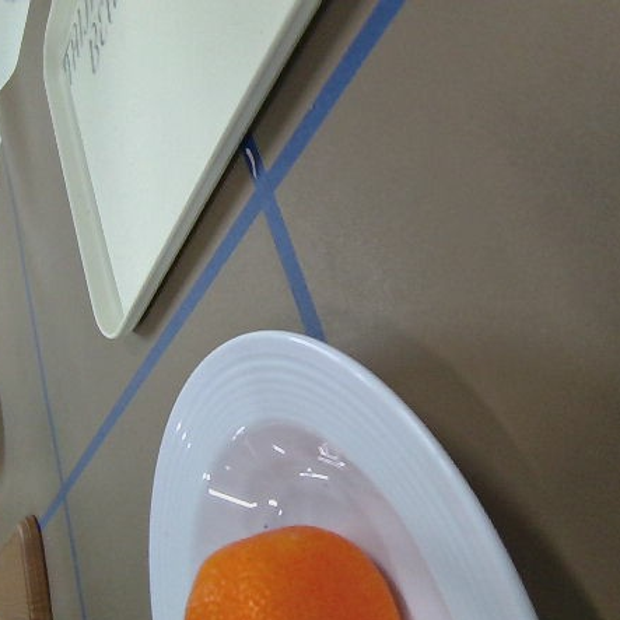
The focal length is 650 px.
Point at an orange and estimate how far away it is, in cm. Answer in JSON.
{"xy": [290, 598], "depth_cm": 17.4}
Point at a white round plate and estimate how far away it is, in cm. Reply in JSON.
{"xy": [284, 434], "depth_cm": 21.5}
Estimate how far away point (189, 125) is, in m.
0.317
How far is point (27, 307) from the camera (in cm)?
62.9
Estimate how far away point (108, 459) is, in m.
0.452
